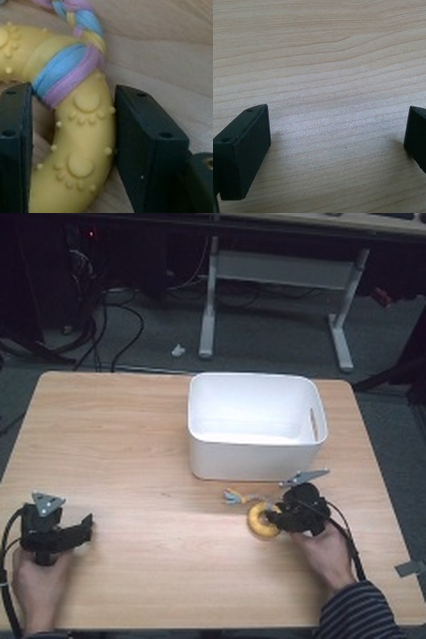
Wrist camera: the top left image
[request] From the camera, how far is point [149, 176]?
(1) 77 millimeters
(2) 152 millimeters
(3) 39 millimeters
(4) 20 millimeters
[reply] 1
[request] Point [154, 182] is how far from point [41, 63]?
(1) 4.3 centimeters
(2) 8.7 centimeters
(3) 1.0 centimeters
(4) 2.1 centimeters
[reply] 1
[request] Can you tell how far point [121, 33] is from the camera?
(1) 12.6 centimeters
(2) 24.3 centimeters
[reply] 1
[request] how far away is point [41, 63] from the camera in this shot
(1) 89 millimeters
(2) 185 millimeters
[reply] 1
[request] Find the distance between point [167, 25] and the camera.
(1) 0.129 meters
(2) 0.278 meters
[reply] 1
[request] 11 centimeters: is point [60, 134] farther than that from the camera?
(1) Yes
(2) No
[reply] 2
